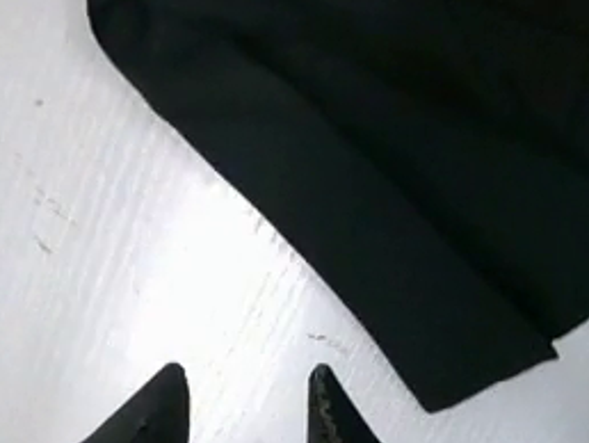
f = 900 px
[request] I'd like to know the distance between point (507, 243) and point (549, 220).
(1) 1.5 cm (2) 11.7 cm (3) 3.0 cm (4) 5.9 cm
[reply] (1) 1.5 cm
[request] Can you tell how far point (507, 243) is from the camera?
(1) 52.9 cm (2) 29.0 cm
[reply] (2) 29.0 cm
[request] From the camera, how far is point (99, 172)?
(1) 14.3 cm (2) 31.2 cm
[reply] (2) 31.2 cm
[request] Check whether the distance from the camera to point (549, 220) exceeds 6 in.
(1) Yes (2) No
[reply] (1) Yes
